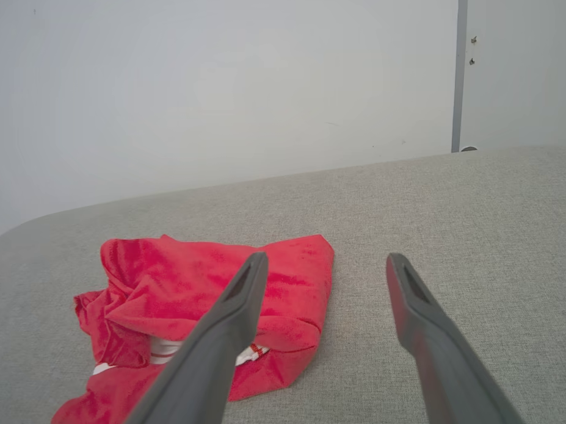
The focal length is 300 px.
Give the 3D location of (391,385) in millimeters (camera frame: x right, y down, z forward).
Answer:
(71, 116, 194)

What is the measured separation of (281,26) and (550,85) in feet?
1.846

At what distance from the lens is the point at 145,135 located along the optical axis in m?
0.729

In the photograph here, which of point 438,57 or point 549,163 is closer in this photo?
point 549,163

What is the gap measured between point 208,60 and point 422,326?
656 mm

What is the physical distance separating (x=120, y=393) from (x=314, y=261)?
0.167m

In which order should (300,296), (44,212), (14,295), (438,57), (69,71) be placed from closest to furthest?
(300,296), (14,295), (438,57), (69,71), (44,212)

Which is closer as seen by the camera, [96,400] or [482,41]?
[96,400]

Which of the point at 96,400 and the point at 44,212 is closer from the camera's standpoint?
the point at 96,400

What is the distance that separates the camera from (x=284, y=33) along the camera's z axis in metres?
0.556

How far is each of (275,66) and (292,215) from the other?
1.197ft

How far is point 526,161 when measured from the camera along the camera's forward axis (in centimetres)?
36.6

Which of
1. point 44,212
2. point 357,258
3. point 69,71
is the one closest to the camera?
point 357,258

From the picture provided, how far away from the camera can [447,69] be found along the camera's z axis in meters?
0.533

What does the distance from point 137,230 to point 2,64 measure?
56.5 cm

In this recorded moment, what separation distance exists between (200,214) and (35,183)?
68.2cm

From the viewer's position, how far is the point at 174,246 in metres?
0.297

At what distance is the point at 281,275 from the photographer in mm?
238

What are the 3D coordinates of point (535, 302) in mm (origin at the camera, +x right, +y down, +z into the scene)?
(189, 69, 203)

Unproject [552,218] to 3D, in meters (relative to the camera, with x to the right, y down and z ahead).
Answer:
(0.267, 0.006, 0.265)

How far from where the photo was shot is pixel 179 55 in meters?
0.613

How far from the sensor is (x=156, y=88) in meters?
0.661

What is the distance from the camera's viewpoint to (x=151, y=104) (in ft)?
2.238
